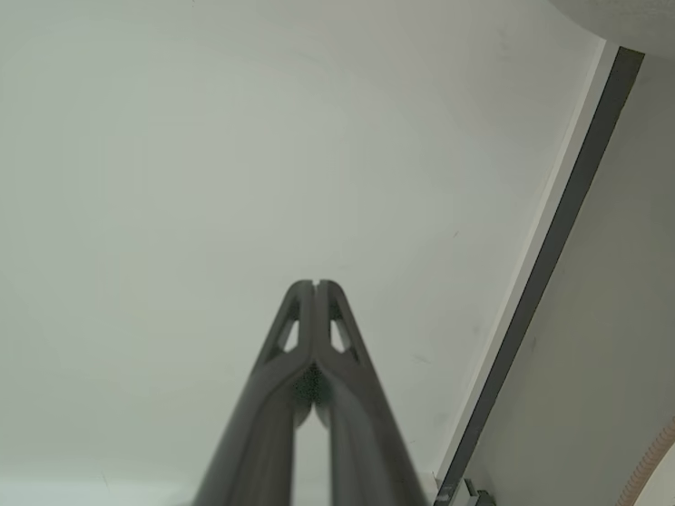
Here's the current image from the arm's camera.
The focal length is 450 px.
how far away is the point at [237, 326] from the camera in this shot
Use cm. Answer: 79 cm
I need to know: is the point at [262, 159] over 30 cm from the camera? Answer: Yes
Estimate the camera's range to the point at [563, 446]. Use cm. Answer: 73 cm
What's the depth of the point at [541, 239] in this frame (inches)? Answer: 29 in
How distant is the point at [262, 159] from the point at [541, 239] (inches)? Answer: 18 in
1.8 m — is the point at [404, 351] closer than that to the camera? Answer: Yes
